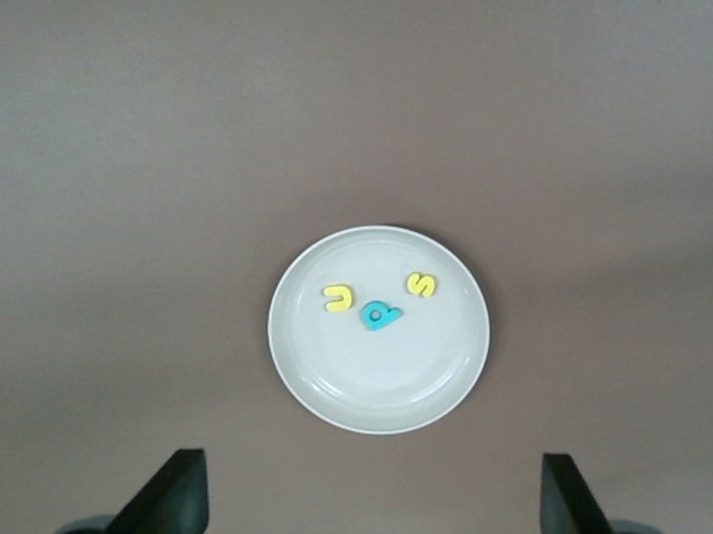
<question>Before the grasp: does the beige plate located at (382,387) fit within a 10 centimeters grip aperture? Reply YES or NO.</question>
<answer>NO.</answer>
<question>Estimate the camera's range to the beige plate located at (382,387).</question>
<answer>542 millimeters from the camera.</answer>
